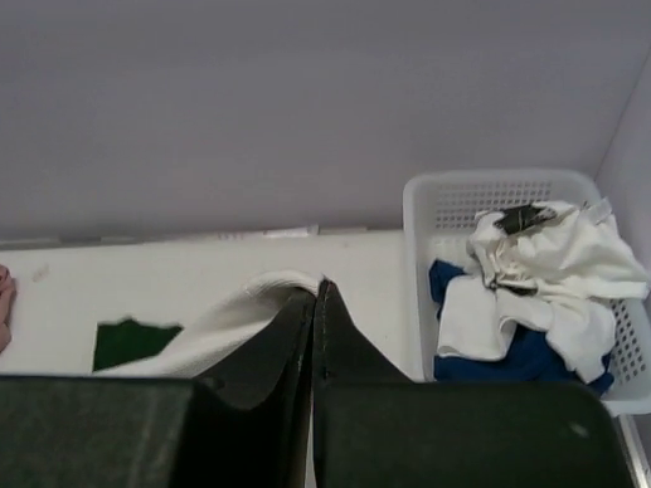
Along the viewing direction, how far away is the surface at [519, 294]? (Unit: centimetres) 60.1 centimetres
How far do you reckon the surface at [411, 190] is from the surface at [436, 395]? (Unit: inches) 27.0 inches
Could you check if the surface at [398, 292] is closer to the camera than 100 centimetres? yes
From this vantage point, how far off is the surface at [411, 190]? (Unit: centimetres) 70.3 centimetres
